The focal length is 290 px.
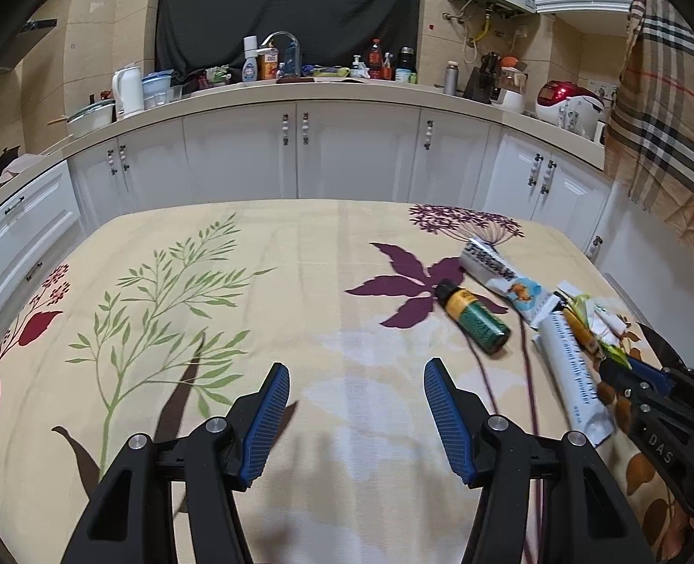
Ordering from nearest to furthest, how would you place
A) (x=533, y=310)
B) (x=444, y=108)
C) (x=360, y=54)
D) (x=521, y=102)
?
(x=533, y=310), (x=444, y=108), (x=521, y=102), (x=360, y=54)

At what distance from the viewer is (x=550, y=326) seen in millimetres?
168

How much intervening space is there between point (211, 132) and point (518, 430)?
1135 mm

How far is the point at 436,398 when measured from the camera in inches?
3.91

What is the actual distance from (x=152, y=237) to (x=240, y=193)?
79.9cm

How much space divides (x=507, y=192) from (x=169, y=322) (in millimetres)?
1121

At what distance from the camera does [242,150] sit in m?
0.93

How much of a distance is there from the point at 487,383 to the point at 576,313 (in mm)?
116

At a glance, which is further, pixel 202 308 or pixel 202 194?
pixel 202 194

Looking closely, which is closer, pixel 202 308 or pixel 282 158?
pixel 202 308

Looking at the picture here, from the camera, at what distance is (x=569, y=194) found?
0.61m

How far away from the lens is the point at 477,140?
939 millimetres

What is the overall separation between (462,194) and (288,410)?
1.17 m

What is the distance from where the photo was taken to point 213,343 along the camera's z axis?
183 mm

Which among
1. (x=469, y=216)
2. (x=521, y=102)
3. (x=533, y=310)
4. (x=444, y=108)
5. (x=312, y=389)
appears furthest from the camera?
(x=521, y=102)

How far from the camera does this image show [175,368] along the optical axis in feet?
0.53

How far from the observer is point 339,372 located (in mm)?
172

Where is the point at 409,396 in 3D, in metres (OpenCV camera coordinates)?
(0.038, 0.069, 0.159)

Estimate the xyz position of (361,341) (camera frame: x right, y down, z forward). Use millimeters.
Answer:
(10, 40, 192)

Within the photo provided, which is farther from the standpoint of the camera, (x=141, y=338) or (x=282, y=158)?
(x=282, y=158)

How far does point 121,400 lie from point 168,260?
16.6 centimetres

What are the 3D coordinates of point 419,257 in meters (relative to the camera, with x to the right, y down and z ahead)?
(0.072, -0.025, 0.277)

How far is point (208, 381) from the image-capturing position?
0.520ft
